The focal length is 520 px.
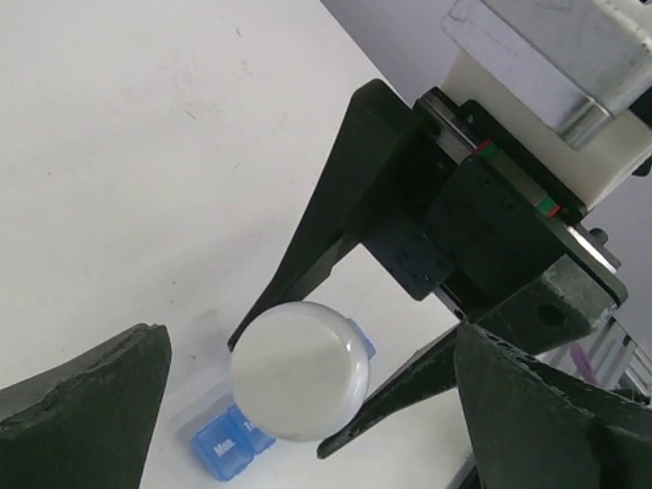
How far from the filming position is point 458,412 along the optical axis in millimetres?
482

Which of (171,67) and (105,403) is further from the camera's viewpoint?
(171,67)

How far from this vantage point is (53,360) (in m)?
0.34

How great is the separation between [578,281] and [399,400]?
76 mm

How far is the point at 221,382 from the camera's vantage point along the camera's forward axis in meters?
0.39

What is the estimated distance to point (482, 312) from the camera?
16.9 cm

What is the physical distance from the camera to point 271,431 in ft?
0.53

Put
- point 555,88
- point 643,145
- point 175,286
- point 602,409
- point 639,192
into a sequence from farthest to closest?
point 639,192 > point 175,286 > point 643,145 > point 555,88 > point 602,409

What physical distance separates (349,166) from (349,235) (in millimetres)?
38

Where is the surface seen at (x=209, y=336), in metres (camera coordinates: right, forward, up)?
(-0.092, 0.405, -0.073)

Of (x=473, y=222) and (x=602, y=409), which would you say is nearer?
(x=602, y=409)

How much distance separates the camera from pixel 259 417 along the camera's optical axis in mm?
160

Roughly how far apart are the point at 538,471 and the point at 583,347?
59.4cm

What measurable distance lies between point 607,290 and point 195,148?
41.2cm

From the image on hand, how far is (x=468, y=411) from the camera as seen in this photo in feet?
0.43

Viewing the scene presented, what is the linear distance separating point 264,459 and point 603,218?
0.49m

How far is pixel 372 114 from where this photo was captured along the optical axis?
0.533 feet

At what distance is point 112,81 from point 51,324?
246 millimetres

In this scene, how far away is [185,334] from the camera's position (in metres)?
0.40

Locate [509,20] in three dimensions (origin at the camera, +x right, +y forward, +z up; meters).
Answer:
(0.038, 0.112, 0.047)

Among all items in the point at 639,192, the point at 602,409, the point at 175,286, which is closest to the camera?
the point at 602,409

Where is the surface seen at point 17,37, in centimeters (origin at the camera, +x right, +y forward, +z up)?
(-27.5, 46.2, 18.5)

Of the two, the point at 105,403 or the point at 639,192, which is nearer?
the point at 105,403
